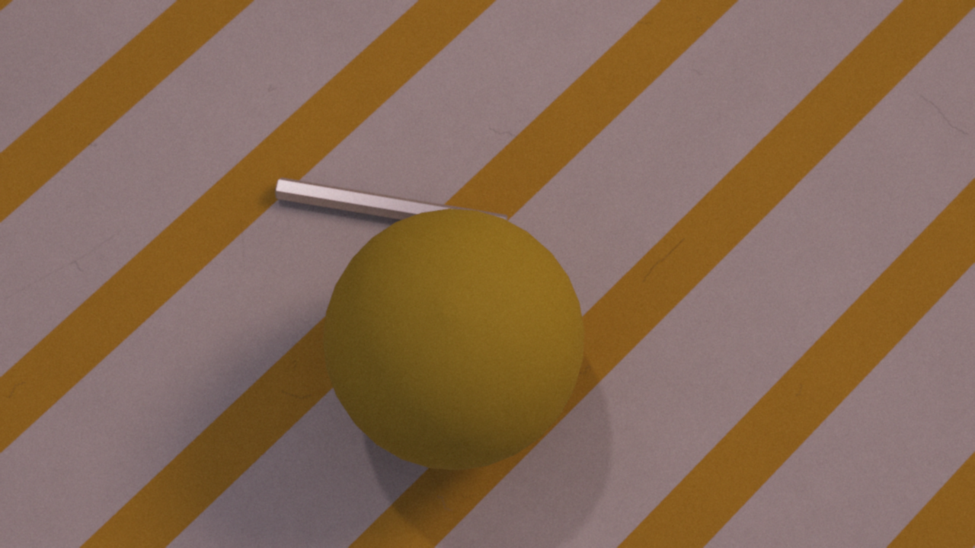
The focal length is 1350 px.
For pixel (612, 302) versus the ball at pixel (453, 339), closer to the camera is the ball at pixel (453, 339).
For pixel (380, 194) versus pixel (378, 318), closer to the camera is pixel (378, 318).
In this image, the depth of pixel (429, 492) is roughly 25.9cm.
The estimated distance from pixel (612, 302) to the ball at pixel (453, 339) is 5.7cm.
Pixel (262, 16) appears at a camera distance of 28.3cm.
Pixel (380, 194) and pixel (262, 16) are 4.7cm apart.
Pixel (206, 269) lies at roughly 27.0cm from the camera.
